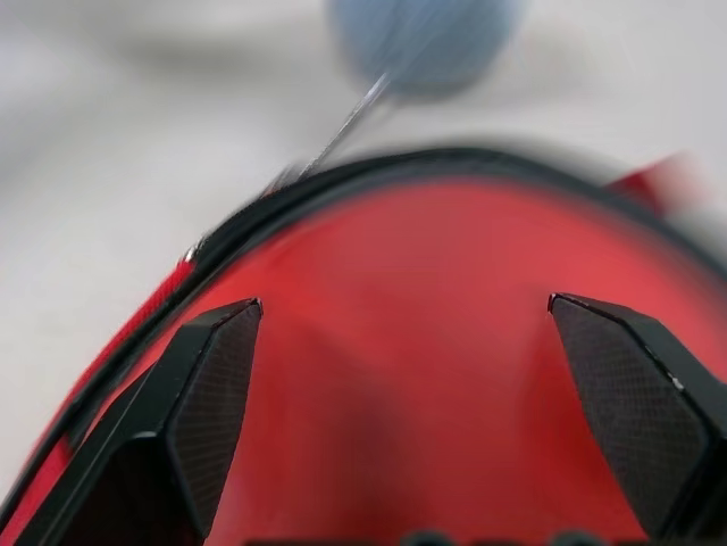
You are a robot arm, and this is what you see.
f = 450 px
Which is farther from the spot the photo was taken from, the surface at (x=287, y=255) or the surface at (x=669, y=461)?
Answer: The surface at (x=287, y=255)
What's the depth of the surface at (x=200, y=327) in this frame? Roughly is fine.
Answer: ~8cm
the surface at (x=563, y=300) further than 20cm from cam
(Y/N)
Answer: N
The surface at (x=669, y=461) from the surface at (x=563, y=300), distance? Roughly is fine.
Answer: ~3cm
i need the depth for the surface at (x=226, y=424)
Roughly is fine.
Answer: ~8cm
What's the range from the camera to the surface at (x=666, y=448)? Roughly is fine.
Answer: ~7cm
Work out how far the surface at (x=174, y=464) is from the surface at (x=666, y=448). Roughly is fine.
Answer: ~7cm
